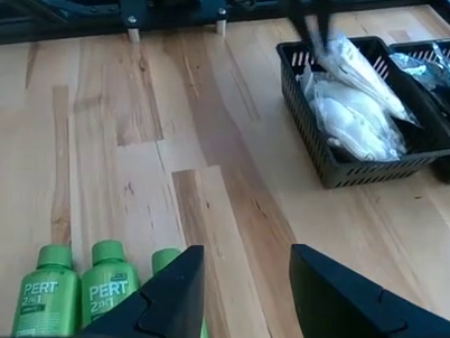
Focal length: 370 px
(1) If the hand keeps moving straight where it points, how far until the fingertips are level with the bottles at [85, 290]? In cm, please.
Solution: About 10.6 centimeters.
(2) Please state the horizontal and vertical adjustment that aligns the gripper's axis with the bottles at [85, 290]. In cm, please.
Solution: 9.9 centimeters to the left / 8.8 centimeters down.
